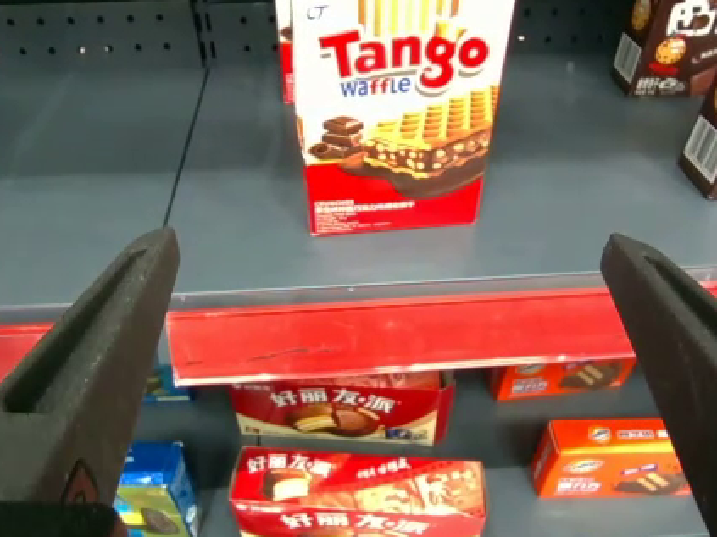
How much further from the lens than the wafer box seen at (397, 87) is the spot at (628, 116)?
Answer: 5.8 inches
